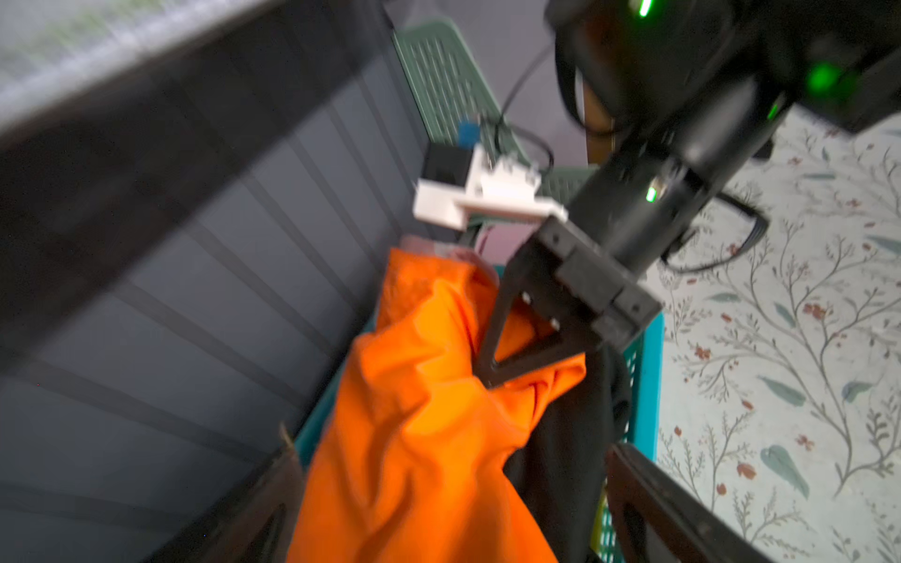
sideways alignment to the orange shorts at pixel (429,414) ... left 1.1 centimeters
L/R of the black shorts at pixel (566,438) w.r.t. gripper ... right
distance from camera to the orange shorts at pixel (429,414) ... 16.1 centimeters
the black shorts at pixel (566,438) z distance from camera ... 17.7 centimeters
